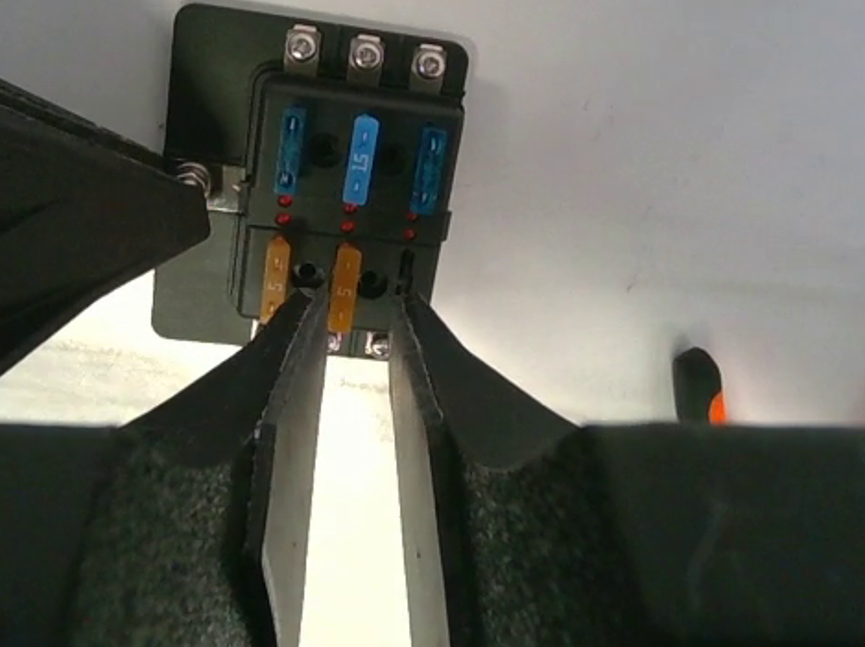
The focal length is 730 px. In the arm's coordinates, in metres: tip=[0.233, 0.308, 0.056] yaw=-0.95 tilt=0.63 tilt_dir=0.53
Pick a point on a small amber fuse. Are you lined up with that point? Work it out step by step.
Small amber fuse: pixel (347, 270)
Spot straight below the gripper: (340, 274)
Offset right in the image ~ 0.002 m
Offset up in the image ~ 0.001 m
Image right, in the arm's axes = (cos(yaw), sin(yaw)) = (cos(-0.95), sin(-0.95)) = (0.582, -0.813)
Image up, in the arm's axes = (-sin(yaw), cos(yaw)) = (0.813, 0.582)
Move = offset right * image right + offset up * image up = 0.002 * (0.582, -0.813) + 0.001 * (0.813, 0.582) = (0.002, -0.001) m
Goal = tip + move = (0.233, 0.308) + (0.002, -0.001) = (0.235, 0.307) m
Distance to move = sqrt(0.002**2 + (-0.001)**2) = 0.002 m
Lined up (within 0.02 m)? 0.002 < 0.02, so yes
